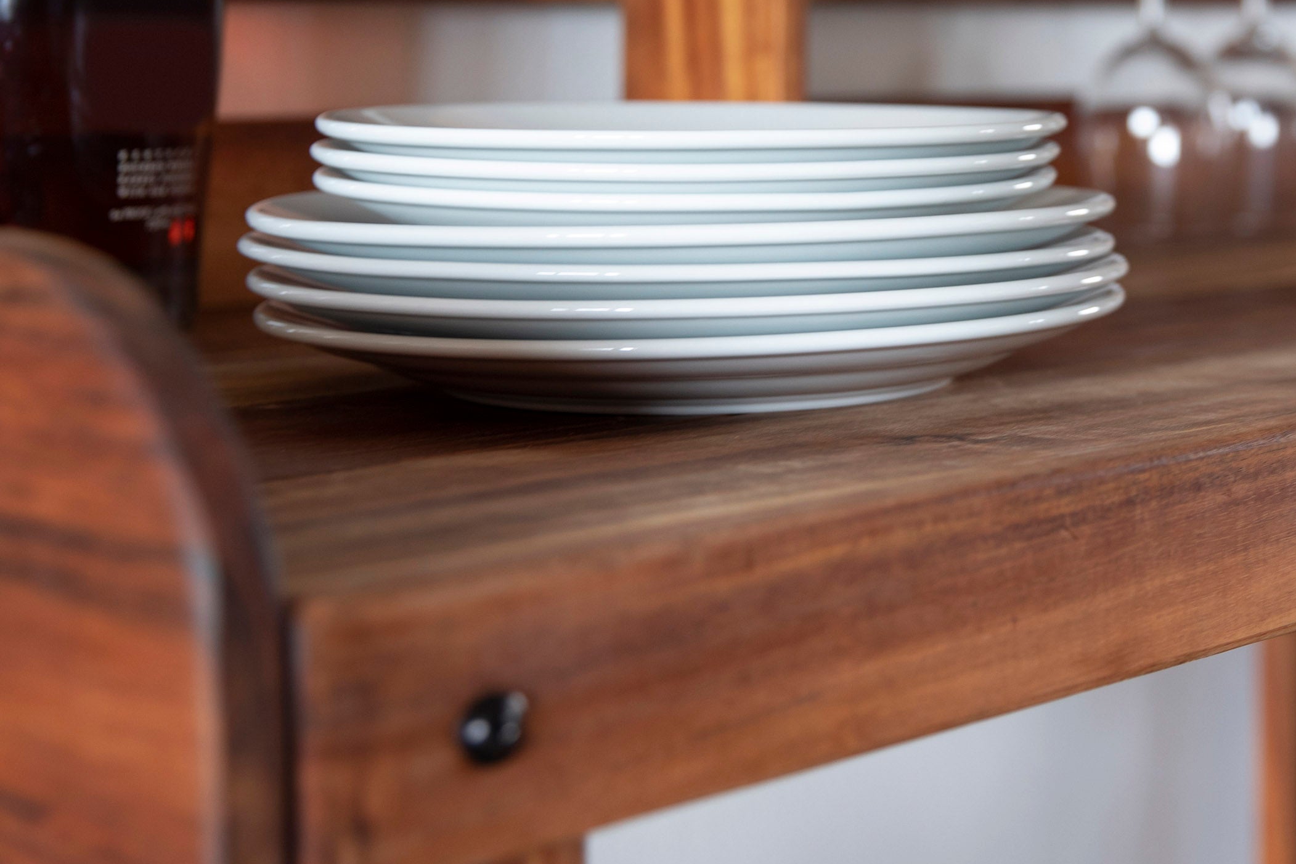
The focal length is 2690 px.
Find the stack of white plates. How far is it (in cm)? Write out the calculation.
Pixel: (684, 251)
Opposite edges: (247, 251), (1110, 251)
Span in pixels = 1110 - 247 = 863 px
Physical span ≈ 26.1 cm
Depth = focal length · physical span / span in pixels = 2690 · 26.1 / 863 = 81.4 cm
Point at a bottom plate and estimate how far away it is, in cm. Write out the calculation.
Pixel: (700, 361)
Opposite edges: (268, 330), (1119, 305)
Span in pixels = √((1119 - 268)² + (330 - 305)²) = 851 px
Physical span ≈ 25.7 cm
Depth = focal length · physical span / span in pixels = 2690 · 25.7 / 851 = 81.2 cm
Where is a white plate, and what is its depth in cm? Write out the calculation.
Pixel: (684, 310)
Opposite edges: (259, 291), (1128, 267)
Span in pixels = √((1128 - 259)² + (291 - 267)²) = 869 px
Physical span ≈ 25.9 cm
Depth = focal length · physical span / span in pixels = 2690 · 25.9 / 869 = 80.2 cm
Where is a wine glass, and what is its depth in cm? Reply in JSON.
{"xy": [1154, 99], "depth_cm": 141.4}
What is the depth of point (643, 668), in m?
0.672
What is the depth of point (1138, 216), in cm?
146.1
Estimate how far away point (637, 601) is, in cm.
67.1
